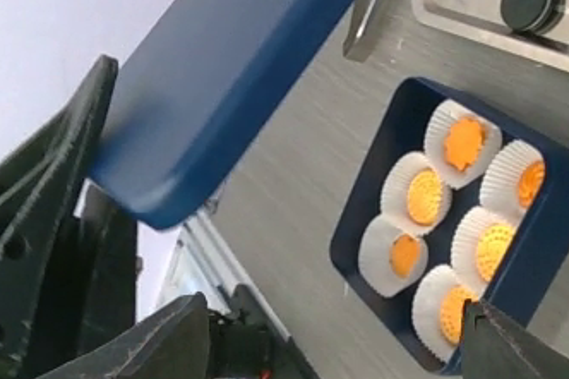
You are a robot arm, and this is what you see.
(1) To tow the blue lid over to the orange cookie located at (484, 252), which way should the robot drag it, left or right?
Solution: right
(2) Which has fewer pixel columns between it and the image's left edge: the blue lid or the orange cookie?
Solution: the blue lid
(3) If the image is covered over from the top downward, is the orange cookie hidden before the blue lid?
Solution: no
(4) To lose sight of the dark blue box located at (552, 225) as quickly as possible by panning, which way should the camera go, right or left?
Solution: left
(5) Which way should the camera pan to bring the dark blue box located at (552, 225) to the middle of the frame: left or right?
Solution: right
